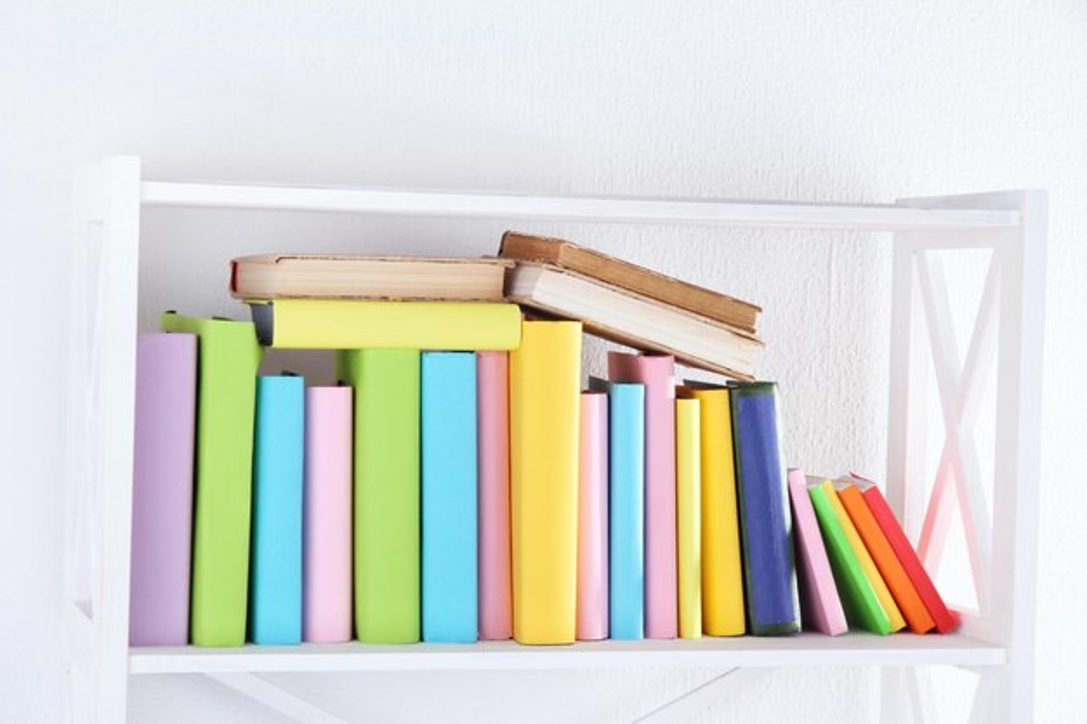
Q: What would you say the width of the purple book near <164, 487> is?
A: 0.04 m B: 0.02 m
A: A
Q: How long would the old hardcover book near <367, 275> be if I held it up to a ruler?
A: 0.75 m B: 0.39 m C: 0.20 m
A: C
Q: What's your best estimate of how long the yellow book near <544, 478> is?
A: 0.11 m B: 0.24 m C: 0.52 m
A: B
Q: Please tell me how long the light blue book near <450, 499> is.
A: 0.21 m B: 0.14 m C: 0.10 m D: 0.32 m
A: A
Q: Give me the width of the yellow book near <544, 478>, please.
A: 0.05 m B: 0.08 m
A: A
